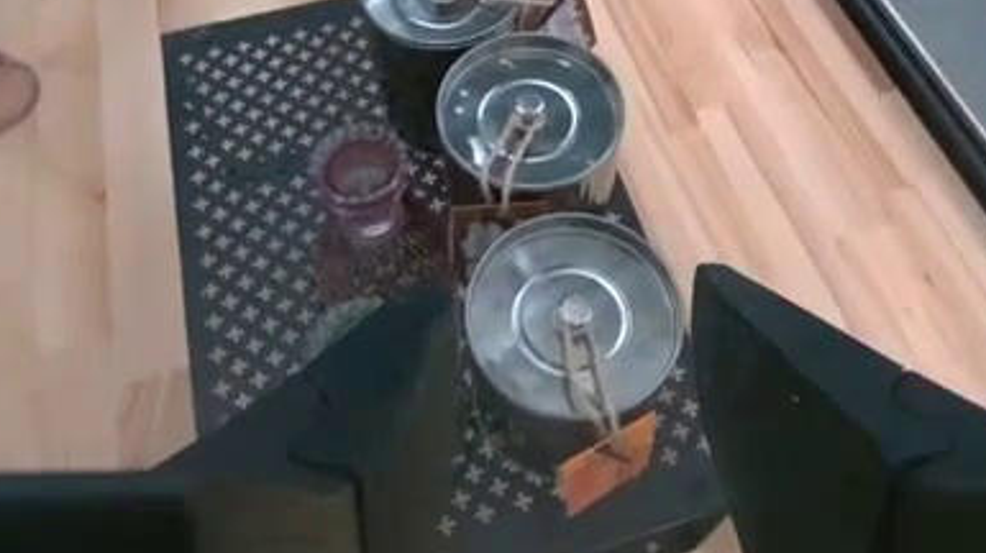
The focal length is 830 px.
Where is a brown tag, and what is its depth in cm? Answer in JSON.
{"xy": [610, 462], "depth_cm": 27.9}
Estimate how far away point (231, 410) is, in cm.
35.4
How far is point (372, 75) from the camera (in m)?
0.455
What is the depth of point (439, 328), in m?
0.086
